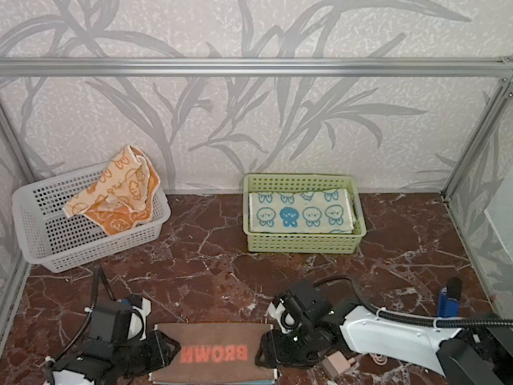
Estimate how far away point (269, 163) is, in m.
1.23
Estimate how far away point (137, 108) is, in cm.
108.2
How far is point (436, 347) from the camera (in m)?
0.52
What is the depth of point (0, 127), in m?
1.06
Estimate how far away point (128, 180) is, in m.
1.20
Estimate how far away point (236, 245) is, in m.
1.13
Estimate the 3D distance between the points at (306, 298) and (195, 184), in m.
0.63
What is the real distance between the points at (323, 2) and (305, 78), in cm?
17.4
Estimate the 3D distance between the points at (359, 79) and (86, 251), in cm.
76.6
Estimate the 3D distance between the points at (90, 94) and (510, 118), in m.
1.01
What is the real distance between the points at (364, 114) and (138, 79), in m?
0.57
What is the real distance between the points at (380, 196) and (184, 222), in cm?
57.6
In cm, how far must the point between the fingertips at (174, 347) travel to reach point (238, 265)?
29.5
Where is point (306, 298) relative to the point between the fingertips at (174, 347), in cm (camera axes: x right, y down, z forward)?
24.6, -11.9, -12.7
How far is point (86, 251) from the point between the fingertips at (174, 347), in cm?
32.9
